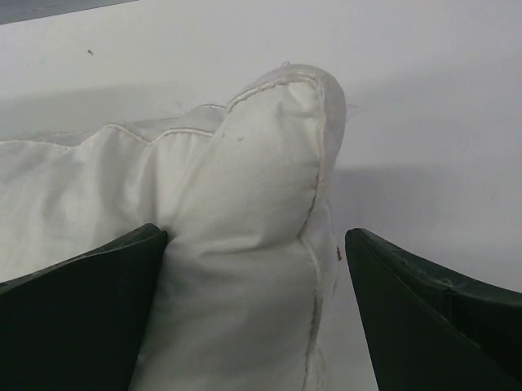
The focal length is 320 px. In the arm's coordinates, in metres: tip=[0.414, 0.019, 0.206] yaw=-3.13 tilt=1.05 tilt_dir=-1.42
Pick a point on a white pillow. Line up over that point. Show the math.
White pillow: pixel (218, 318)
Spot straight below the gripper: (254, 238)
Error right in the image: about -0.009 m
Error up in the image: about -0.032 m
Image right, in the arm's axes = (cos(yaw), sin(yaw)) = (cos(-3.13), sin(-3.13)) = (-1.000, -0.012)
Image up, in the arm's axes = (-sin(yaw), cos(yaw)) = (0.012, -1.000)
Move = error right * image right + error up * image up = -0.009 * (-1.000, -0.012) + (-0.032) * (0.012, -1.000) = (0.009, 0.032) m
Goal = tip + move = (0.414, 0.019) + (0.009, 0.032) = (0.423, 0.051) m
Length of the move = sqrt(0.009^2 + 0.032^2) = 0.033 m
Lined up already (within 0.02 m)? 0.033 >= 0.02, so no
